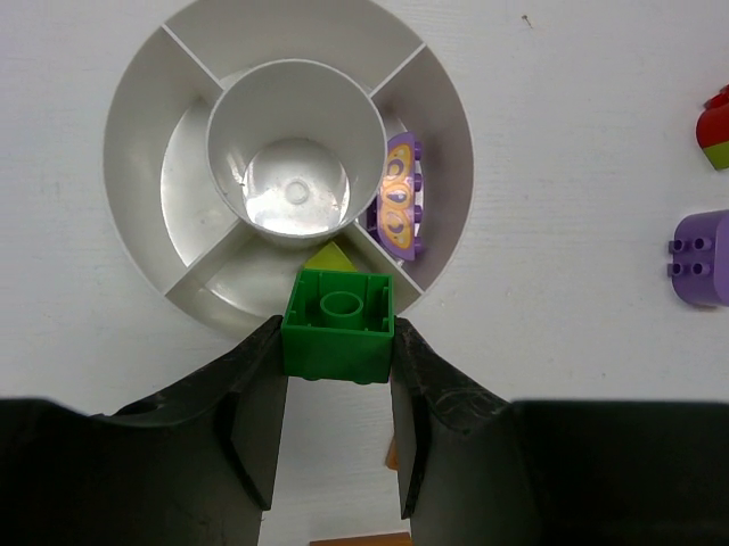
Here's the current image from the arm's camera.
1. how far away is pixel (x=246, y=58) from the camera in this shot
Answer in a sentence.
The distance from the camera to pixel (x=246, y=58) is 222 millimetres.
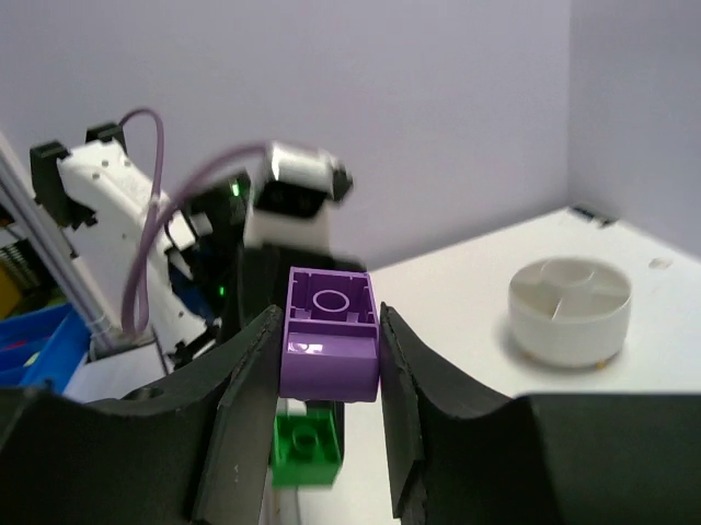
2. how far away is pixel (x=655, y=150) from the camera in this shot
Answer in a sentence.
The distance from the camera to pixel (x=655, y=150) is 716 millimetres.
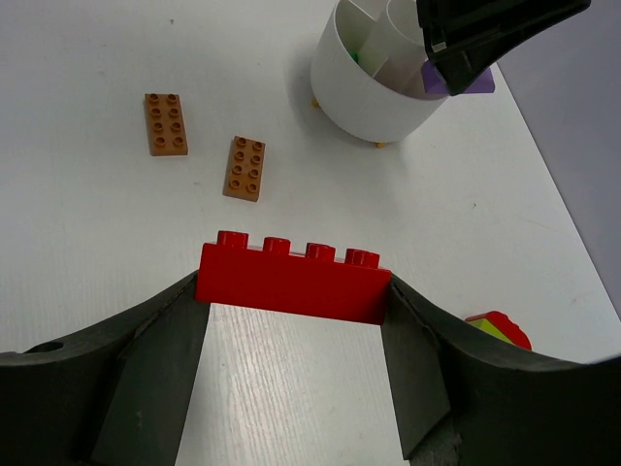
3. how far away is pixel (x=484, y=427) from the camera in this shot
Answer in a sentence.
The distance from the camera to pixel (x=484, y=427) is 62 millimetres.
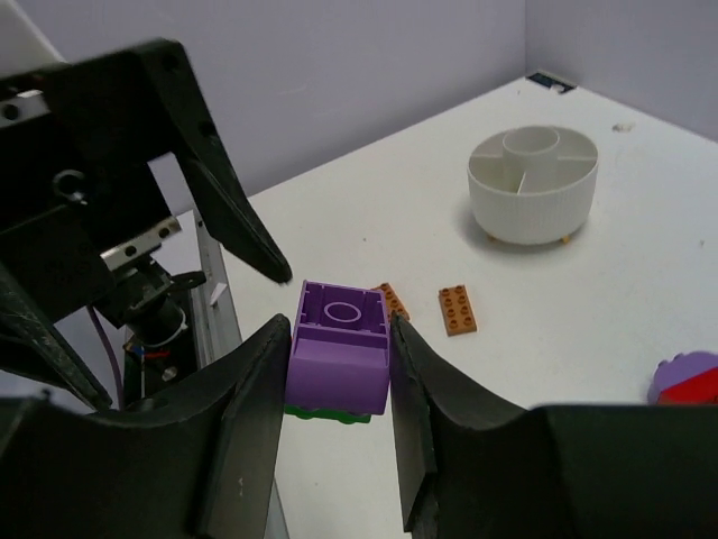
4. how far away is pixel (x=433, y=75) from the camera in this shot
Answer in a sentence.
The distance from the camera to pixel (x=433, y=75) is 846 millimetres.
